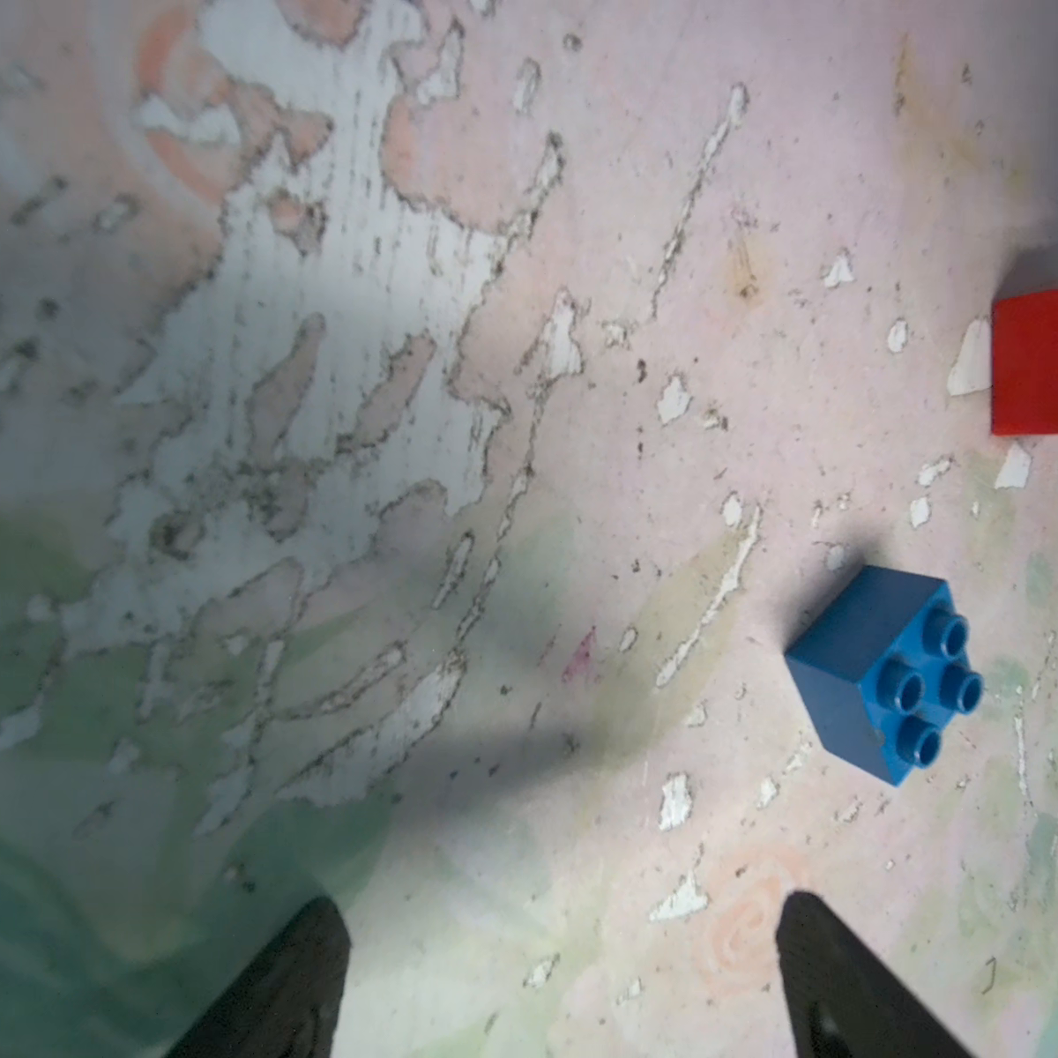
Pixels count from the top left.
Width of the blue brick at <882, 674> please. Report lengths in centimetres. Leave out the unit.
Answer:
4.1
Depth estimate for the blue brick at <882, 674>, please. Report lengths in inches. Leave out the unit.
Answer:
4.7
